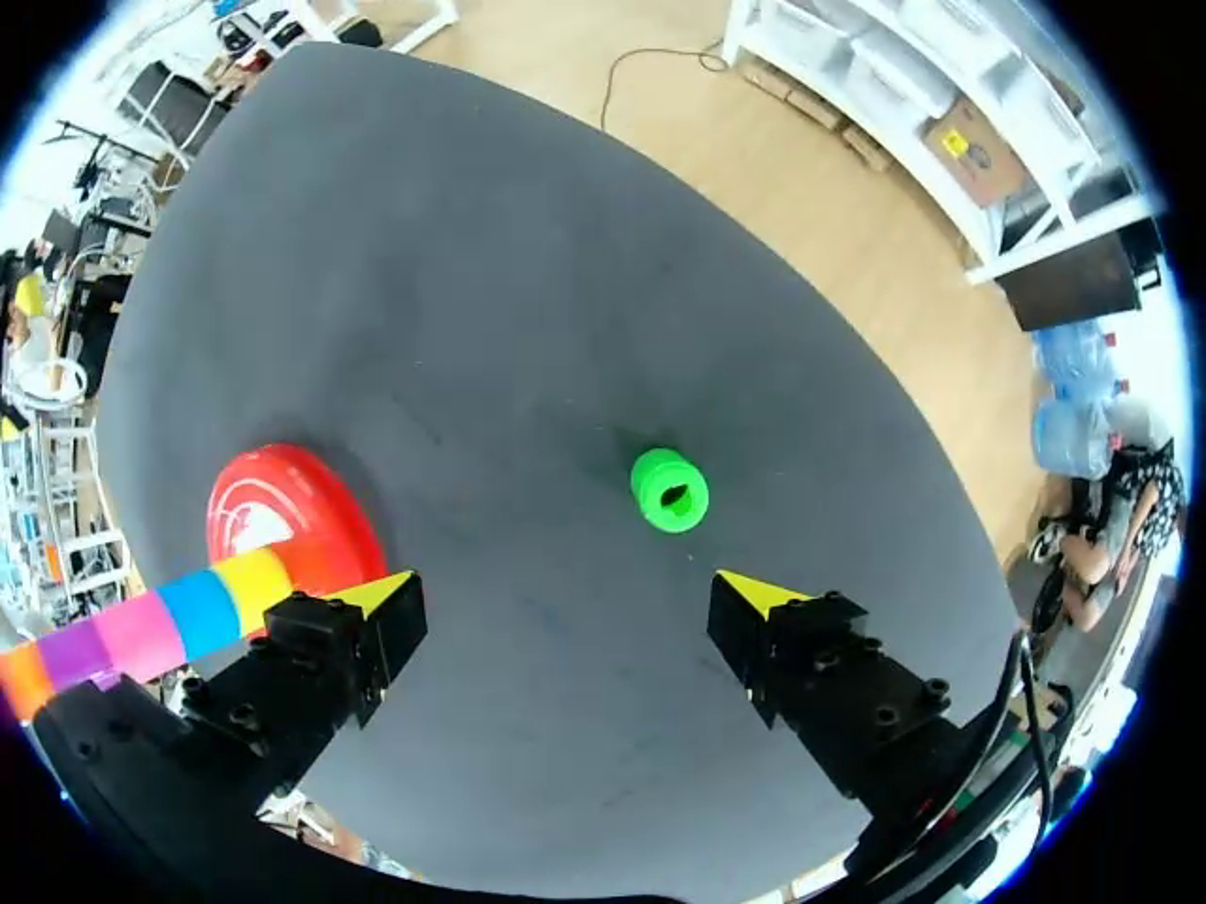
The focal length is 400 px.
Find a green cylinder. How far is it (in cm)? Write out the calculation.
Location: (668, 484)
Edge pixels: (643, 515), (692, 465)
Size in the image = √((692 − 643)² + (515 − 465)²) = 70 px
Actual size ≈ 2.4 cm
Distance = focal length × actual size / size in the image = 400 × 2.4 / 70 = 13.7 cm
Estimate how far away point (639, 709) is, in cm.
18.8
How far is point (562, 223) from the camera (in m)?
0.181
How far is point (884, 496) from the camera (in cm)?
16.8
